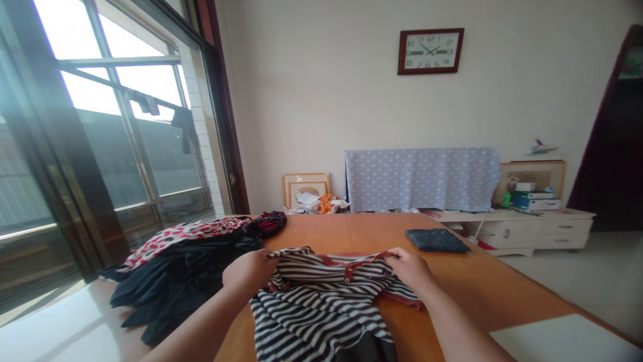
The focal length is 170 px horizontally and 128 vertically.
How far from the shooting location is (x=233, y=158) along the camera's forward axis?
149.5cm

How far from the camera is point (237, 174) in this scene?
1.555 meters

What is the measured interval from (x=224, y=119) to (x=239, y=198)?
0.908 m

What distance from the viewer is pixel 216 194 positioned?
166.0 centimetres

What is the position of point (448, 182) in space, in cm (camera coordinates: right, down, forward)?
(115.0, 1.6, 146.8)

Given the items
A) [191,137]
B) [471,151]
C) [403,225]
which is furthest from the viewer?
[191,137]

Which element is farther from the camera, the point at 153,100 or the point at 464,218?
the point at 153,100

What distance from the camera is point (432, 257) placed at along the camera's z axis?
0.506 meters

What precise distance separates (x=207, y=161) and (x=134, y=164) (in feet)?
5.469

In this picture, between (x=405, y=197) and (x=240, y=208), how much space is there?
1568 mm

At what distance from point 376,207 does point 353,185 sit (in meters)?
0.371

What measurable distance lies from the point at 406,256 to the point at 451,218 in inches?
55.43

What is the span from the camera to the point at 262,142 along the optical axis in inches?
63.79

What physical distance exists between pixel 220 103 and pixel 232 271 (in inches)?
61.79

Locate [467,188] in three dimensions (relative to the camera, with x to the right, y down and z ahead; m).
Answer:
(1.371, 0.100, 1.511)

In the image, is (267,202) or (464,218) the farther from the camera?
(267,202)

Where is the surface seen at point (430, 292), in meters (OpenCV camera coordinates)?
(0.203, 0.275, 0.299)

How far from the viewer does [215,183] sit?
5.310 ft

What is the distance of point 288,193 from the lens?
1.813 m

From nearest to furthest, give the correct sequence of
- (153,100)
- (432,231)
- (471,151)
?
(432,231), (471,151), (153,100)

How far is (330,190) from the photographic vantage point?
1707 millimetres

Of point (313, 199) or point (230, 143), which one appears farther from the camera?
point (313, 199)

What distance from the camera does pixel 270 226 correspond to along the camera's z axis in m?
0.764
